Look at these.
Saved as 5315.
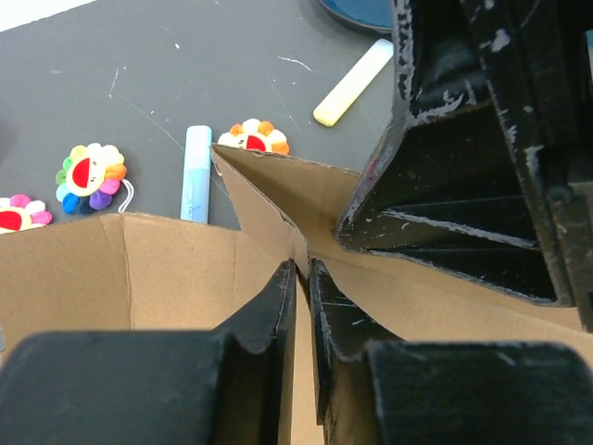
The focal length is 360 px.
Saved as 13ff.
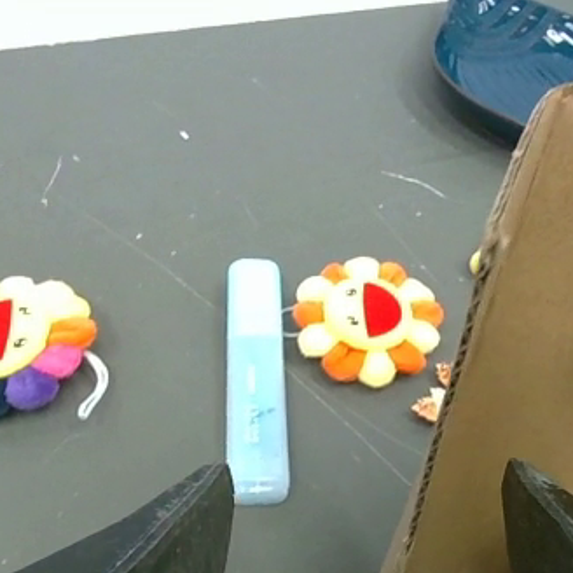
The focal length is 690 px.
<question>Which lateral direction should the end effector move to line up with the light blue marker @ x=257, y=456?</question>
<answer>left</answer>
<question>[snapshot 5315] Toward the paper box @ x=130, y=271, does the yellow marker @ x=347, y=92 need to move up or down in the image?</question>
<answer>down</answer>
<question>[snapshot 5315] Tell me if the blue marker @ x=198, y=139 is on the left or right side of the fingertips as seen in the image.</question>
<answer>left</answer>
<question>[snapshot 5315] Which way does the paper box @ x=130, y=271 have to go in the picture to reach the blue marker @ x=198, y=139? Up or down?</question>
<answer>up</answer>
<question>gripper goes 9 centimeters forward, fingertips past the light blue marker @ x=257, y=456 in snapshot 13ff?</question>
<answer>yes</answer>
